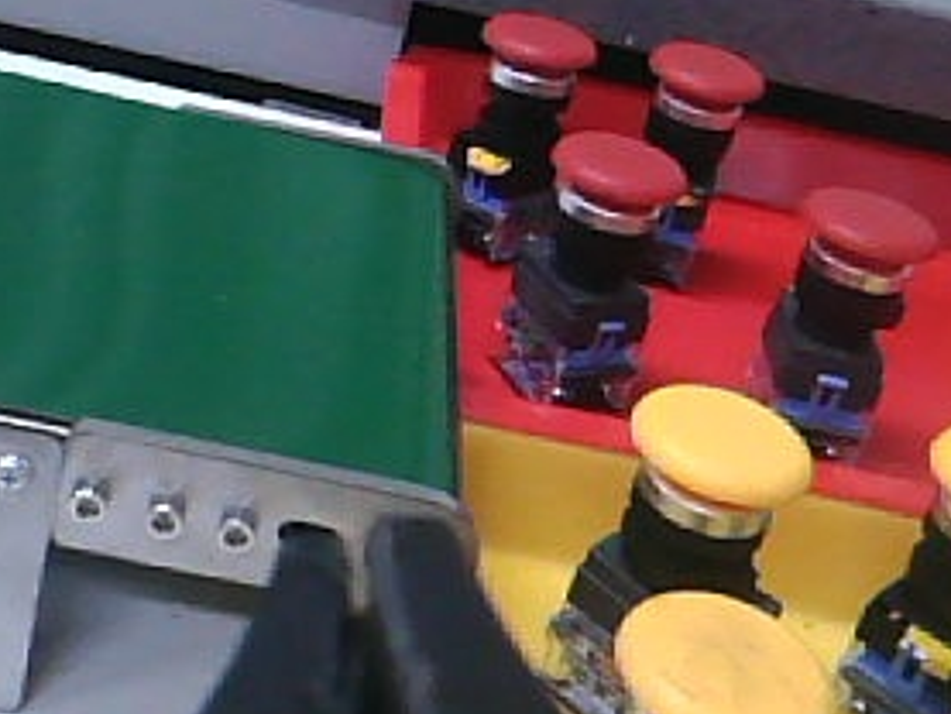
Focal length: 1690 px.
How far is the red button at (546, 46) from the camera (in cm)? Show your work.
Physical size: about 3.4 cm
Opposite edges: (489, 27), (590, 61)
Size in the image = sqrt((590 - 489)^2 + (61 - 27)^2) = 107 px
Distance = focal length * physical size / size in the image = 1690 * 3.4 / 107 = 53.7 cm
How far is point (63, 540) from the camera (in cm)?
32.4
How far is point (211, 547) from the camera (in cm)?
32.4
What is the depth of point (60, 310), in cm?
35.3
